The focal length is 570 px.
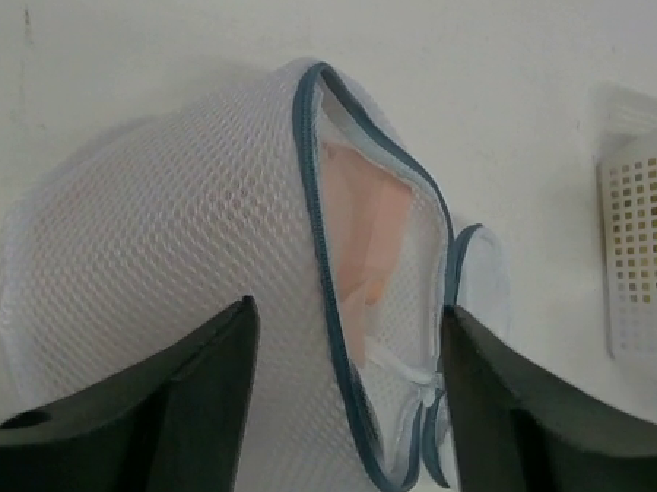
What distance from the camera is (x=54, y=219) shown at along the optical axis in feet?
0.69

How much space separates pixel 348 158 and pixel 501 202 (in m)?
0.22

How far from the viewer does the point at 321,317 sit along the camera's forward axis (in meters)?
0.16

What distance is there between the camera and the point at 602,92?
1.763 feet

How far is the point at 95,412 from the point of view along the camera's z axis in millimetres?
81

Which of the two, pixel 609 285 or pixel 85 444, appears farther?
pixel 609 285

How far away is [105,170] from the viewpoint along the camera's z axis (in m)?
0.20

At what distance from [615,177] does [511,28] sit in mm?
163

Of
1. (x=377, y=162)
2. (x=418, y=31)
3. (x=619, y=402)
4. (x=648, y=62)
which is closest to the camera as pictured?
(x=377, y=162)

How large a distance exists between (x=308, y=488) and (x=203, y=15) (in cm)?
24.1

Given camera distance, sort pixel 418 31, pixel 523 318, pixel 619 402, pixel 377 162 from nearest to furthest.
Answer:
1. pixel 377 162
2. pixel 418 31
3. pixel 523 318
4. pixel 619 402

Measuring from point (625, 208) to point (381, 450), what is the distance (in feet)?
1.32

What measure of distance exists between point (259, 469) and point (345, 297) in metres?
0.08

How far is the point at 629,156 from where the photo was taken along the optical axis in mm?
480

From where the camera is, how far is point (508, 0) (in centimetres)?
46.3

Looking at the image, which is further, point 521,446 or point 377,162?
point 377,162

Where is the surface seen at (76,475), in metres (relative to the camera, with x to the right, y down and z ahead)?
(-0.027, 0.025, 0.063)

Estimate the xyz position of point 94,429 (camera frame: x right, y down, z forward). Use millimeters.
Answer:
(-28, 22, 71)

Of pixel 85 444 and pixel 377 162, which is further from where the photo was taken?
pixel 377 162

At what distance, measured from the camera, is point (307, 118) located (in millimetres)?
155

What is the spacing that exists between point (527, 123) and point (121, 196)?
1.206 feet

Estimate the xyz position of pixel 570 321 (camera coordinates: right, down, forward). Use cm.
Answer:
(20.8, 6.5, 47.6)

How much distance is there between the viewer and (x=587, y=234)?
1.644 ft
